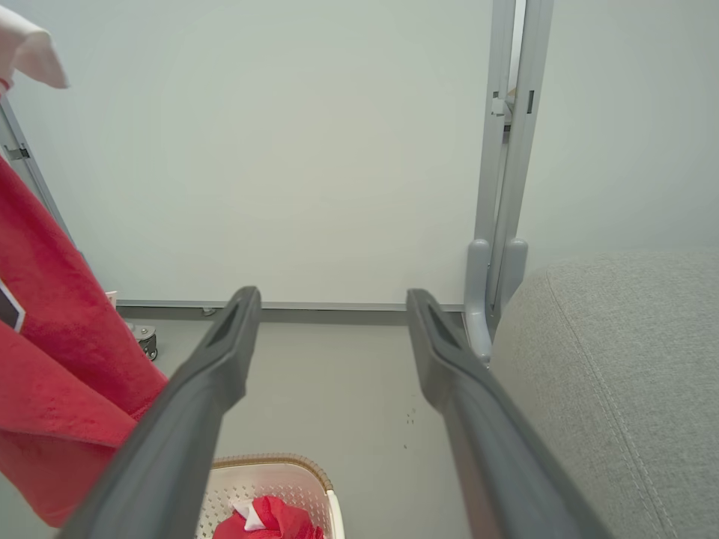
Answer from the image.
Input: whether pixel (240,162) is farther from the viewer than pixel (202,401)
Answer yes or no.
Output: yes
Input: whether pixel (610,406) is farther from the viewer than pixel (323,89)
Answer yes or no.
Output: no
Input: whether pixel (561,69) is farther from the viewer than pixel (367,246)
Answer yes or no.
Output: no
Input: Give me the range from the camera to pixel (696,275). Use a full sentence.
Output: Pixel (696,275) appears at a camera distance of 394 millimetres.
